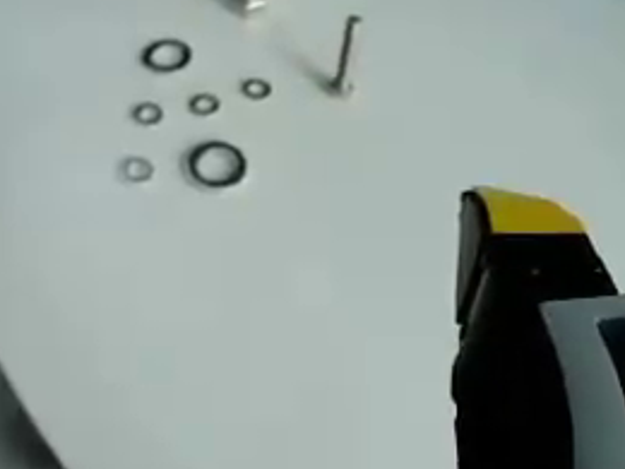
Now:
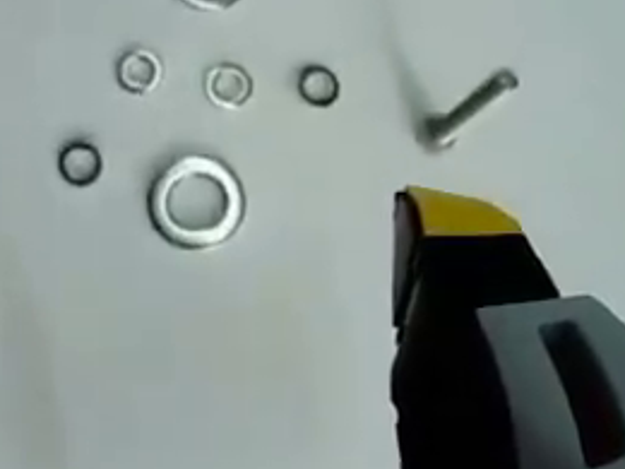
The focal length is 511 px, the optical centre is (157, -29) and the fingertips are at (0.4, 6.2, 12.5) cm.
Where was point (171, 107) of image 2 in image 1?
[177, 125]
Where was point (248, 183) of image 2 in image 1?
[242, 147]
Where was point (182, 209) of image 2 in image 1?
[209, 170]
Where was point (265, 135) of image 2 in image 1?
[239, 121]
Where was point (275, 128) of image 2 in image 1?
[242, 116]
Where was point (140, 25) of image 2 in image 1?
[135, 94]
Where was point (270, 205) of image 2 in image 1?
[262, 155]
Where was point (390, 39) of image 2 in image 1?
[290, 53]
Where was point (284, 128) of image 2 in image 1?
[248, 114]
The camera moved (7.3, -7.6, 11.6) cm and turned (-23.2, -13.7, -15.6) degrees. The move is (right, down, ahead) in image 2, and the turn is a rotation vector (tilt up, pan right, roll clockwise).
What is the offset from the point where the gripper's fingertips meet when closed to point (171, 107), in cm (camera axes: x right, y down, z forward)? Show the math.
Match in image 1: (177, 125)
Lens distortion: small
Without the rotation = (177, 125) rotated by (23.2, 13.7, 15.6) degrees = (285, -67)
Disparity in y = -67 - 107 = -174 px
Pixels from centre = -67 - (-29) = -38 px
Depth = (focal length * move down - pixels from centre * move ahead) / disparity = (511 * (-7.6) - (-38) * 11.6) / (-174) = (-3883.6 - (-440.8)) / (-174) = -3442.8 / (-174) = 19.8 cm
Right of the camera = (x - centre x) * depth / focal length = (171 - 157) * 19.8 / 511 = 0.5 cm
Down from the camera = (y - centre y) * depth / focal length = (107 - (-29)) * 19.8 / 511 = 5.3 cm
Offset = (right, down, depth) - fingertips = (0.5, 5.3, 19.8) - (0.4, 6.2, 12.5) = (0.1, -0.9, 7.3) cm
Between the fingers? no
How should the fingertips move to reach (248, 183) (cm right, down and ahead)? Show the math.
Match in image 1: (242, 147)
Lens distortion: noticeable, but triangulation still works here
Without the rotation = (242, 147) rotated by (23.2, 13.7, 15.6) degrees = (342, -28)
Disparity in y = -28 - 183 = -211 px
Pixels from centre = -28 - (-29) = 1 px
Depth = (focal length * move down - pixels from centre * move ahead) / disparity = (511 * (-7.6) - 1 * 11.6) / (-211) = (-3883.6 - 11.6) / (-211) = -3895.2 / (-211) = 18.5 cm
Right of the camera: about 3.5 cm
Down from the camera: about 8.2 cm
Offset = (right, down, depth) - fingertips = (3.5, 8.2, 18.5) - (0.4, 6.2, 12.5) = (3.1, 2.0, 6.0) cm
Between the fingers? no
